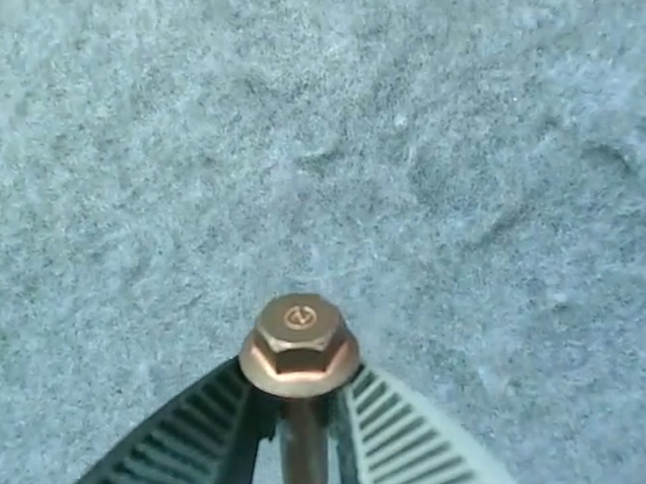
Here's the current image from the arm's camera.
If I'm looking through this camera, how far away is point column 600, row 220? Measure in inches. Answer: 8.0 inches
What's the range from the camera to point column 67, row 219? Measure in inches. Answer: 9.3 inches
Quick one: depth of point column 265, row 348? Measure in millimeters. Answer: 104 millimeters
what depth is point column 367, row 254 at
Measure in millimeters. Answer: 216 millimeters
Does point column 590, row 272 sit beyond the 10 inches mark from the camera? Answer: No
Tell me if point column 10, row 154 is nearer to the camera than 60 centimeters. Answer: Yes
